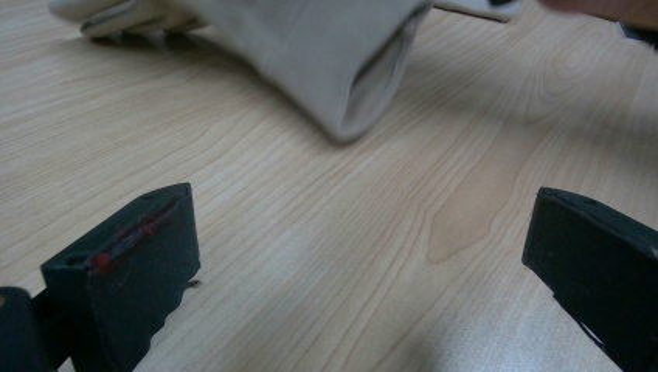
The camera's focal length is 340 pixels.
please estimate depth for the surface at 562,315
a) 2.9 cm
b) 6.0 cm
c) 12.4 cm
c) 12.4 cm
Does the surface at 413,216 lie beyond 20 cm of the camera?
a) Yes
b) No
b) No
Along the viewing direction, how far away is the surface at 39,137?
a) 16.9 cm
b) 24.4 cm
c) 50.8 cm
d) 35.2 cm
a) 16.9 cm
Is the surface at 303,214 or the surface at 509,98 the nearer one?
a) the surface at 303,214
b) the surface at 509,98
a) the surface at 303,214
